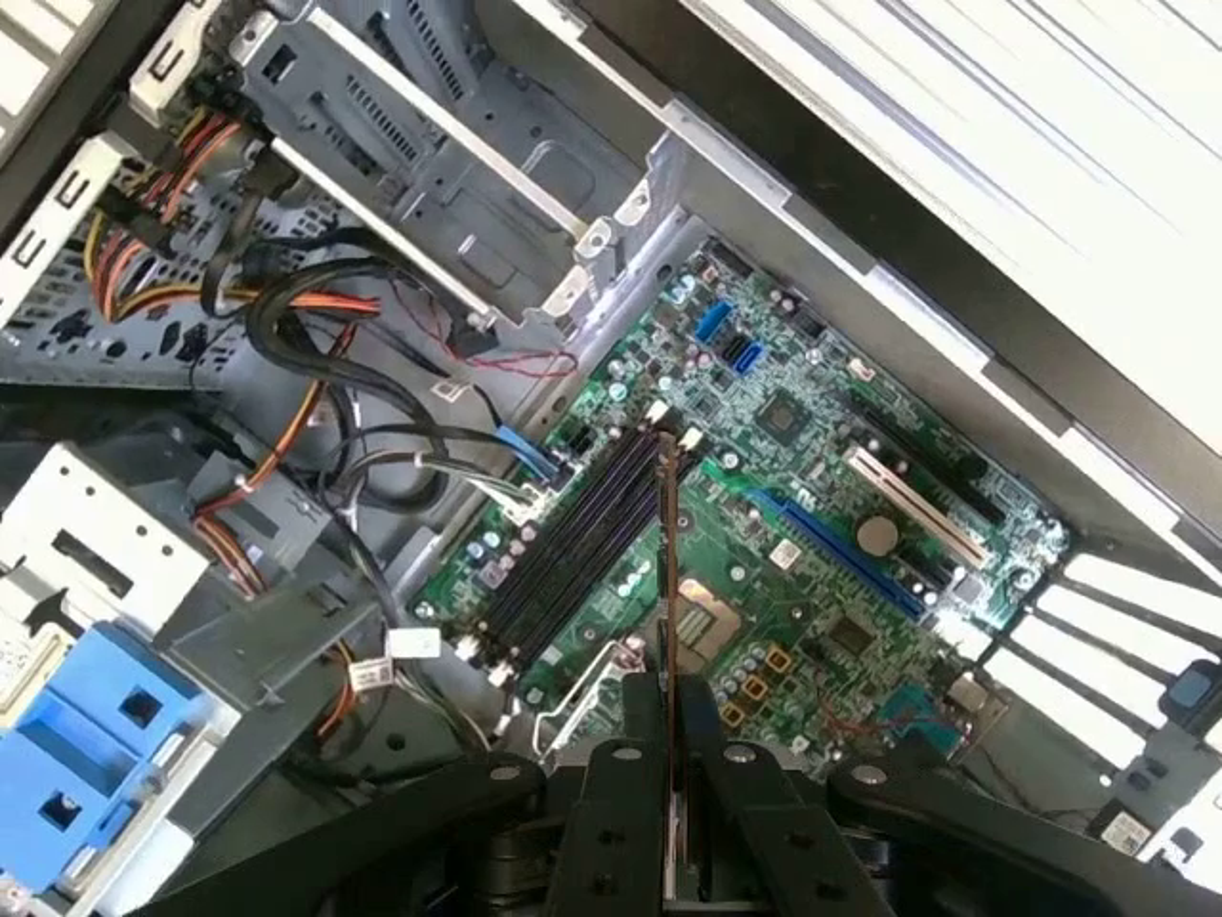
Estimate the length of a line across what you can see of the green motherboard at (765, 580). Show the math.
True size ≈ 24.7 cm
Endpoints: (564, 419), (961, 736)
Apparent size = sqrt((961 - 564)^2 + (736 - 419)^2) = 508 px
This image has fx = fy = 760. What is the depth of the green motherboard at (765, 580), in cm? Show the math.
Distance from the camera = focal length * true size / apparent size = 760 * 24.7 / 508 = 37.0 cm
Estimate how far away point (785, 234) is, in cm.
30.7
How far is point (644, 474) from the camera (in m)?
0.372
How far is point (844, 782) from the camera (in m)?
0.110
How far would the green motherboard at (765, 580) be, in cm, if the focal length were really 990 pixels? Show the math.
Distance from the camera = focal length * true size / apparent size = 990 * 24.7 / 508 = 48.1 cm
